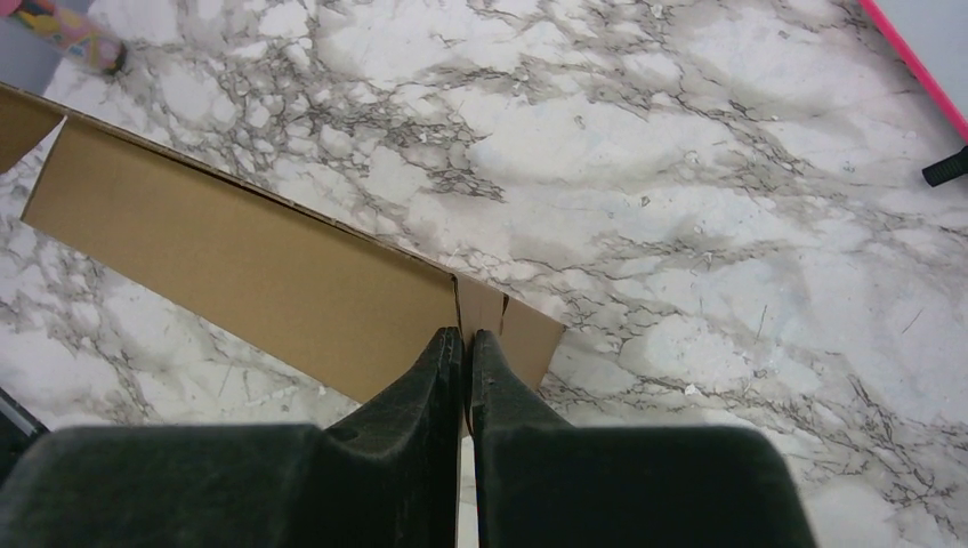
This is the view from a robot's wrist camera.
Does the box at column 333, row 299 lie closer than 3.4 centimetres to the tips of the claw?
no
